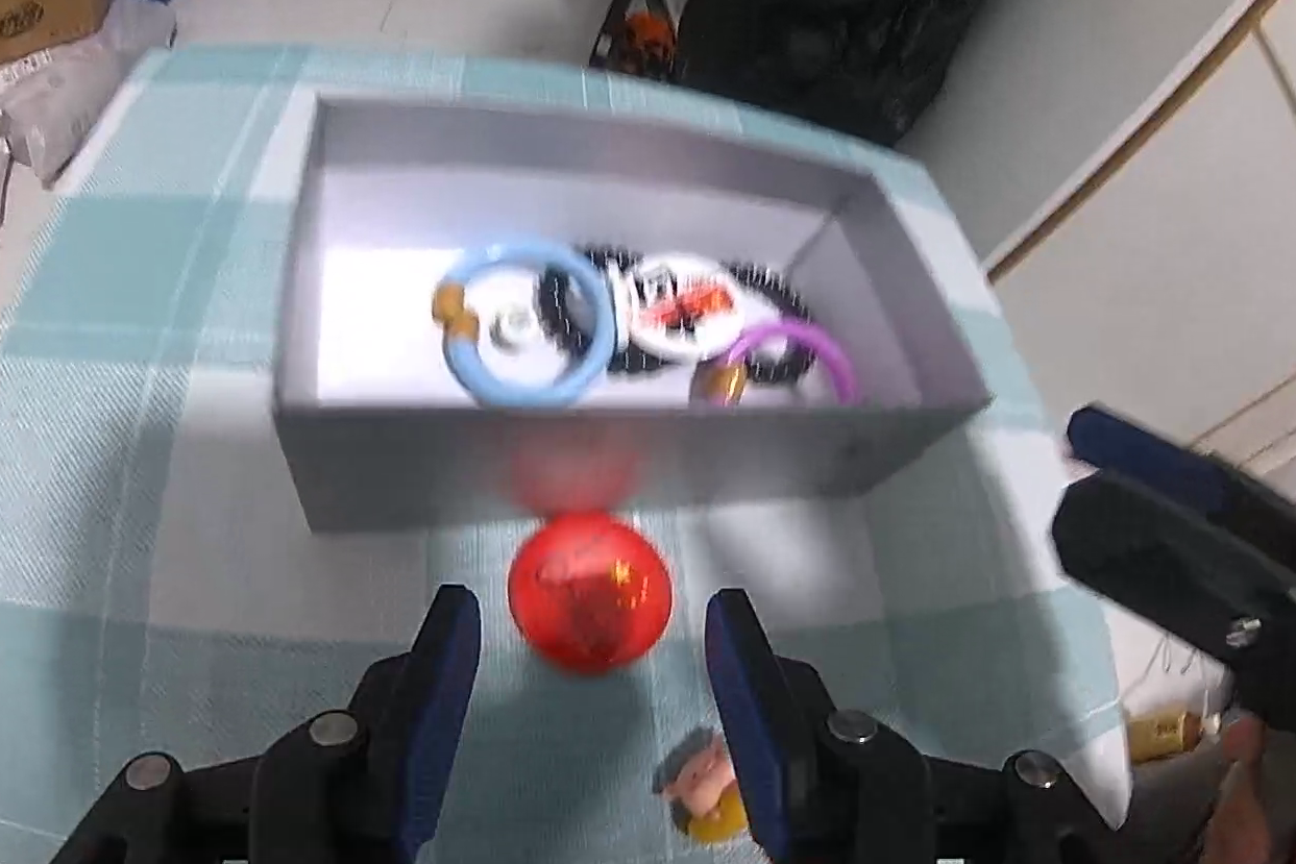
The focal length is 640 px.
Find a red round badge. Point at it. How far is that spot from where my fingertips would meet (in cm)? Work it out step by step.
Where the fingertips would meet: at (586, 617), depth ≈ 13.1 cm
Red round badge: at (590, 611), depth ≈ 15.9 cm
Forward = object depth − fingertip depth = 15.9 − 13.1 = 2.8 cm
Right of the fingertips ≈ 0.1 cm
Down from the fingertips ≈ 0.6 cm
Distance = √(forward² + right² + down²) = √(2.8² + 0.1² + 0.6²) = 2.9 cm
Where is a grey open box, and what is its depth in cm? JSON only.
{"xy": [340, 460], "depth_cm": 11.9}
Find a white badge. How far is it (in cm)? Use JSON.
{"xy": [684, 314], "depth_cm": 19.9}
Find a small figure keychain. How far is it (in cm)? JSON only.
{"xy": [705, 793], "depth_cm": 13.5}
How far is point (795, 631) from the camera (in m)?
0.18
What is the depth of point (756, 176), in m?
0.19
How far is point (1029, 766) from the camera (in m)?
0.06
